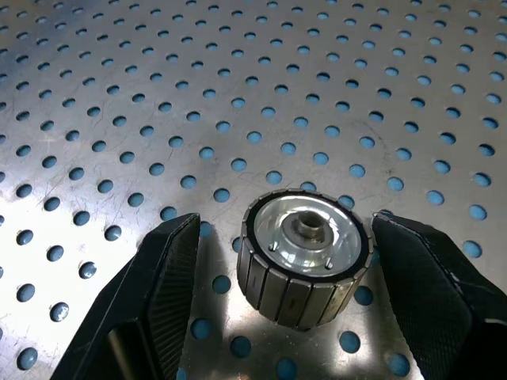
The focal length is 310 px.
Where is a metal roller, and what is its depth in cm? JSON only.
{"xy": [305, 255], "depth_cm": 8.5}
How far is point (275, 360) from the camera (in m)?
0.095
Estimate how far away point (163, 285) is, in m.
0.069
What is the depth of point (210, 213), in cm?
11.9
